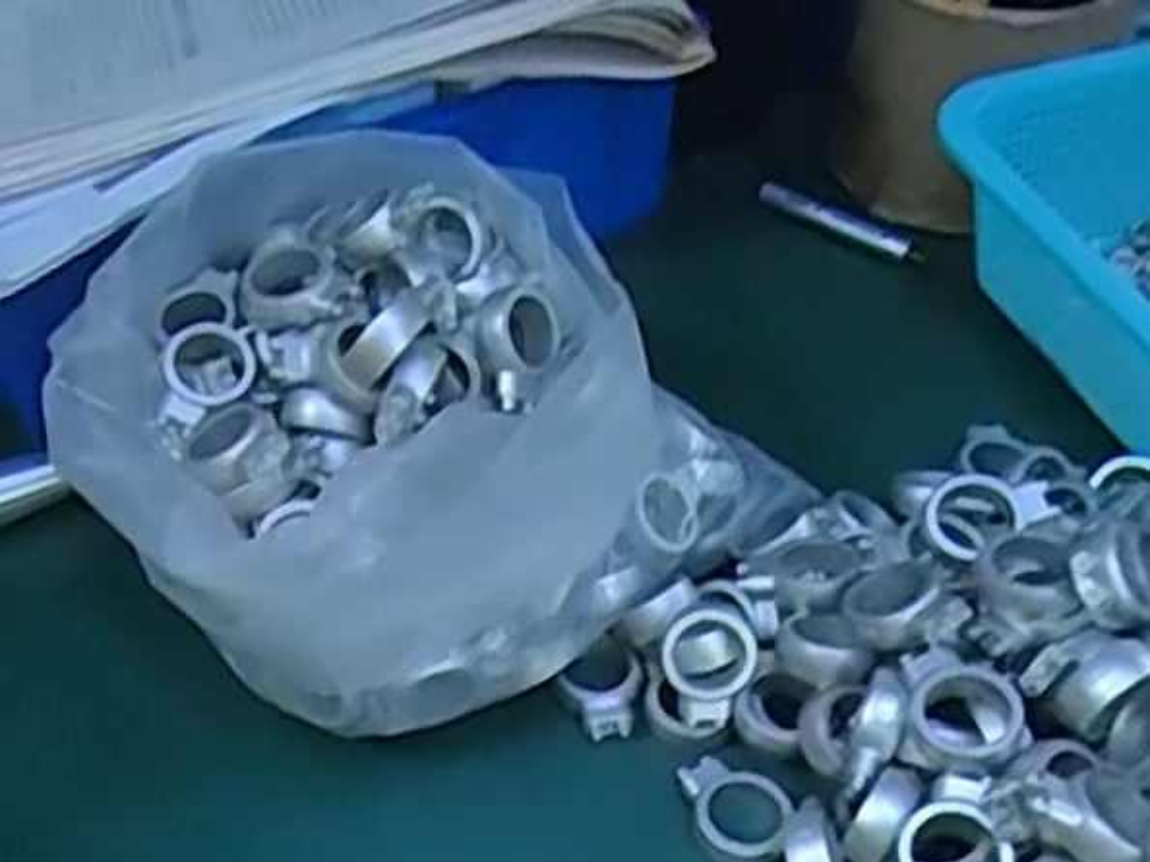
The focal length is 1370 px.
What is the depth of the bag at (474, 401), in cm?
40.3
